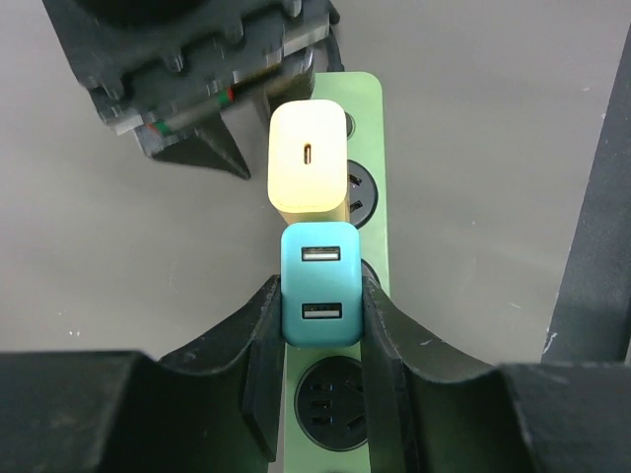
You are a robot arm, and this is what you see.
How much distance separates the camera from the point at (202, 58)? Reply in plain English.
The point at (202, 58) has a depth from the camera of 4.7 inches.
Of the point at (502, 42) and the point at (338, 124), is the latter farther from the camera? Yes or no?
No.
Which one is closer to the lens, the point at (527, 17) or the point at (363, 296), in this image? Reply in plain English.
Comparing how far the point at (527, 17) and the point at (363, 296) are from the camera, the nearer is the point at (363, 296).
Find which of the point at (117, 217) and the point at (187, 57) lies farther from the camera. Reply in plain English.
Looking at the point at (117, 217) and the point at (187, 57), the one further back is the point at (117, 217).
Kindly provide the distance between the point at (502, 42) and the point at (363, 296). Reply in plain English.
The Euclidean distance from the point at (502, 42) to the point at (363, 296) measures 6.8 inches.
